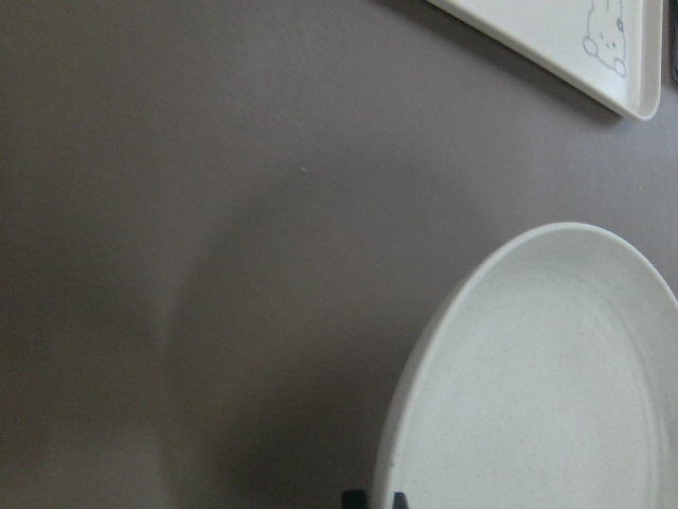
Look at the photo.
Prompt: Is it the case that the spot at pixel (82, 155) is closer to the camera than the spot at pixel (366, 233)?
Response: Yep.

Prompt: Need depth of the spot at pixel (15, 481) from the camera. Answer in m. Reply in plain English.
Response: Looks like 0.145 m.

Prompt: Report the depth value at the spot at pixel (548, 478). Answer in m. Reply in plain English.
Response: Roughly 0.212 m.

